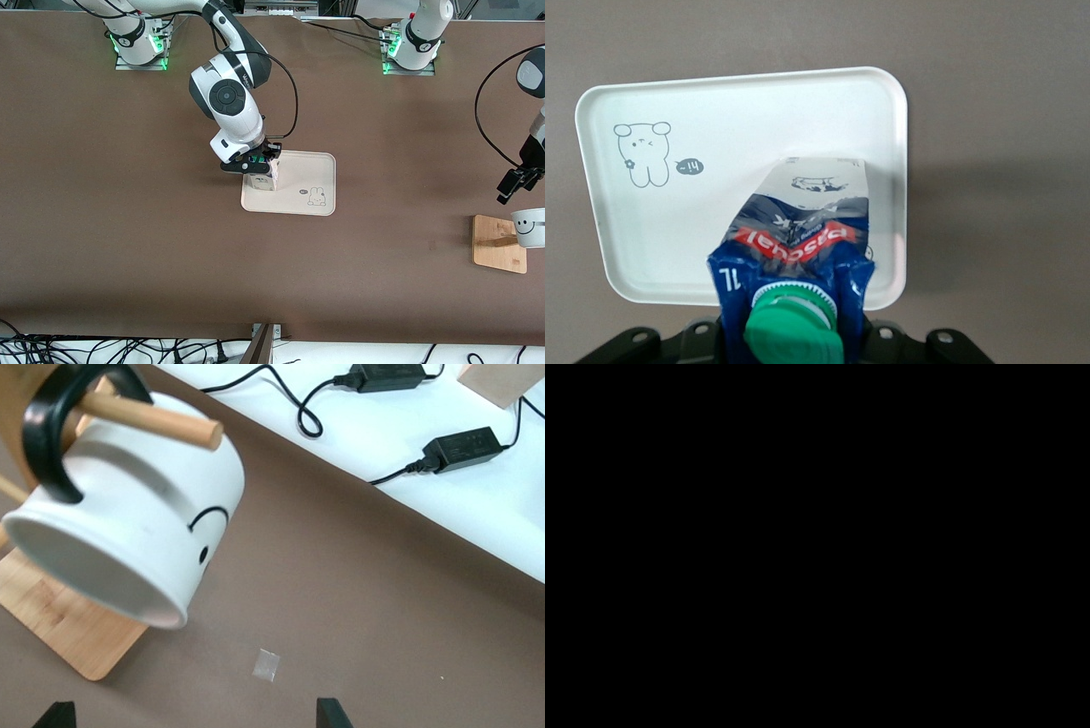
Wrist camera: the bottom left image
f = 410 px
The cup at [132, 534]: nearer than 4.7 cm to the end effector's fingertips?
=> no
